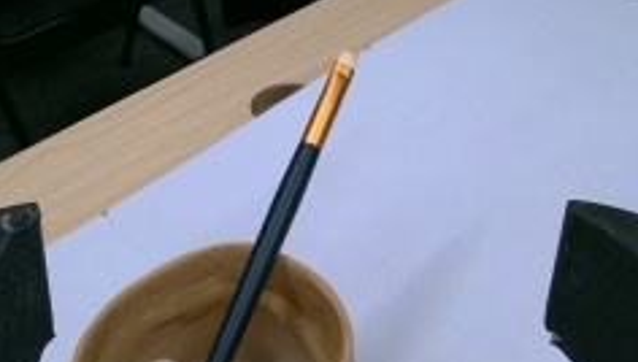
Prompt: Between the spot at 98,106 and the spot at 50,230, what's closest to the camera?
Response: The spot at 50,230

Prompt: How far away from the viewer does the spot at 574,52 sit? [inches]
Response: ~15.9 inches

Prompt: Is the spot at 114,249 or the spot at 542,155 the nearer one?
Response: The spot at 114,249

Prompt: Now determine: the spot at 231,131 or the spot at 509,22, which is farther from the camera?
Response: The spot at 509,22

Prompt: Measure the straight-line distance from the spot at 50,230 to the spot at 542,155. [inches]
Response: ~10.5 inches

